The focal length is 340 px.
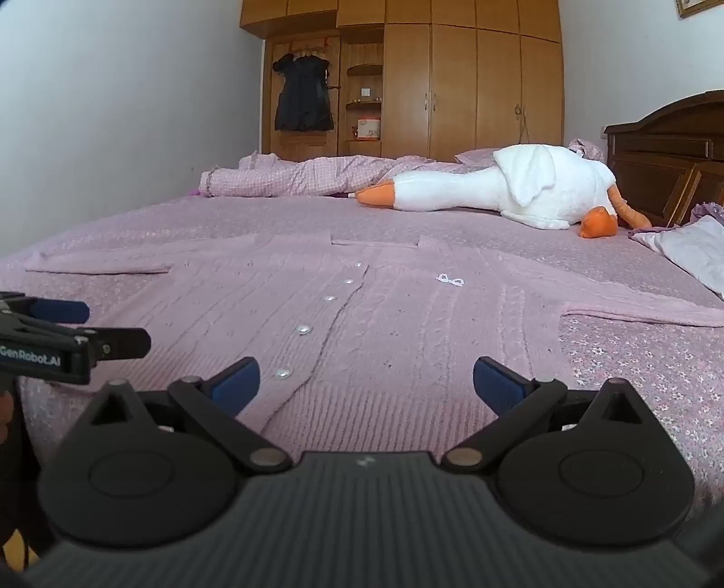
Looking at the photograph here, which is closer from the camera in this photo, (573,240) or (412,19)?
(573,240)

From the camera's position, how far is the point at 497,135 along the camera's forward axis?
258.2 centimetres

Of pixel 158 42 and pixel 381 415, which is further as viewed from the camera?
pixel 158 42

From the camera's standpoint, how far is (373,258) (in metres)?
0.489

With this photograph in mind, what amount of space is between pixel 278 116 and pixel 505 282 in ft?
12.258

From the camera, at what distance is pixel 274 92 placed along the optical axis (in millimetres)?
3463

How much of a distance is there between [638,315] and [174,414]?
46.0 cm

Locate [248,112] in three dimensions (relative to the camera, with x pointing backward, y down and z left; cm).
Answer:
(-331.9, -193.6, 138.0)

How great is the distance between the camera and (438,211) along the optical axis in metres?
0.976

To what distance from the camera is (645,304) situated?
1.145 ft

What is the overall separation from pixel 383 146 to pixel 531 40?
175.4 centimetres

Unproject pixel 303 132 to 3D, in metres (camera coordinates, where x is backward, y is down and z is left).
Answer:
(-3.541, -1.715, 0.753)

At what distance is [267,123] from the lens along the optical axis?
3.620m

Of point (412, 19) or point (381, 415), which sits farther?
point (412, 19)

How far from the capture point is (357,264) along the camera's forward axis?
463 mm

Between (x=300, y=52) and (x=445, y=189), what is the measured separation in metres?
3.489

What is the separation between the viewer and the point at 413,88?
2.574m

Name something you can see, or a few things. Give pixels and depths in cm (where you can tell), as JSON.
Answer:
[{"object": "white stuffed goose", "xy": [520, 190], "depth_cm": 87.8}, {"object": "headboard", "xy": [655, 158]}, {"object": "pillow", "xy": [692, 258]}, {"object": "rumpled blanket", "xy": [294, 177], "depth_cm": 115.5}]
